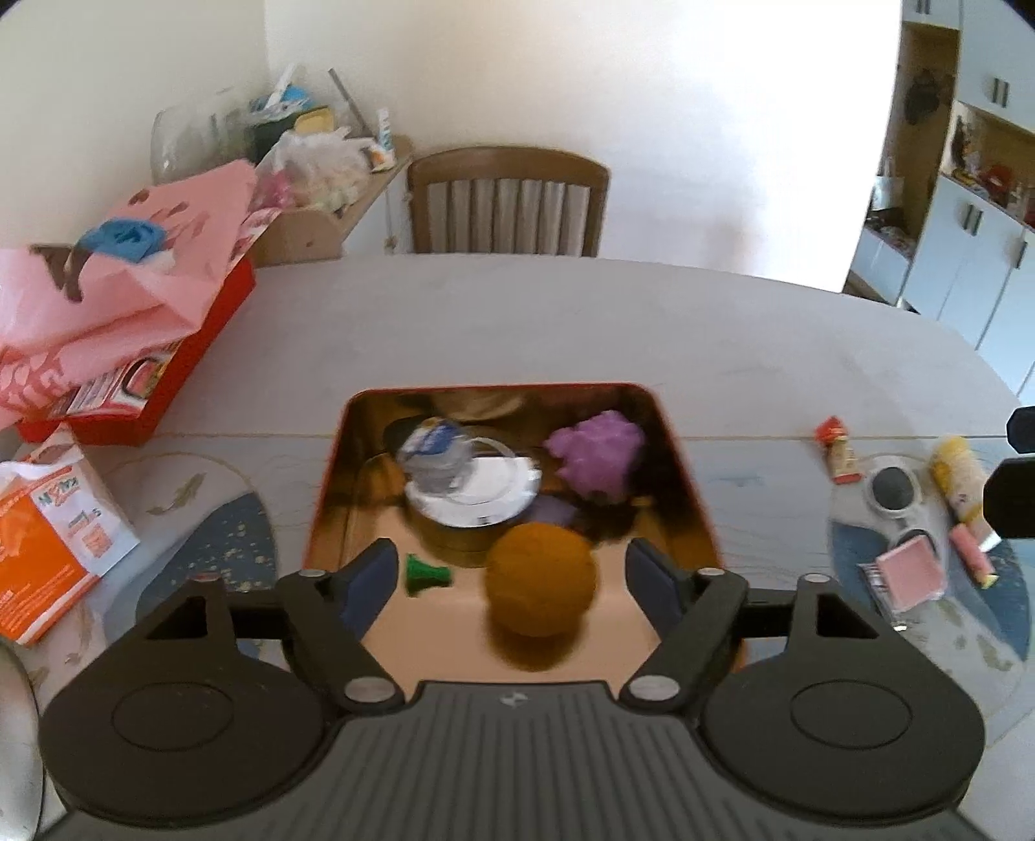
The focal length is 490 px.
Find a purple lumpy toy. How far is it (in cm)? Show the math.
Pixel: (596, 455)
Edge pixels: (586, 419), (619, 502)
Span in the image = √((619 - 586)² + (502 - 419)²) = 89 px
Real span ≈ 5.1 cm
Depth = focal length × real span / span in the image = 490 × 5.1 / 89 = 28.1 cm
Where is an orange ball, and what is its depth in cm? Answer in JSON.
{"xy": [543, 583], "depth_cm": 19.8}
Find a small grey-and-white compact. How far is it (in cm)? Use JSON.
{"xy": [893, 490], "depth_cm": 28.4}
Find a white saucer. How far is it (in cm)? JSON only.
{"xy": [475, 495], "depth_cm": 26.3}
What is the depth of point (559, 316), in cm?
45.9
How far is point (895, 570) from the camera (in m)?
0.236
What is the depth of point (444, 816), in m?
0.037
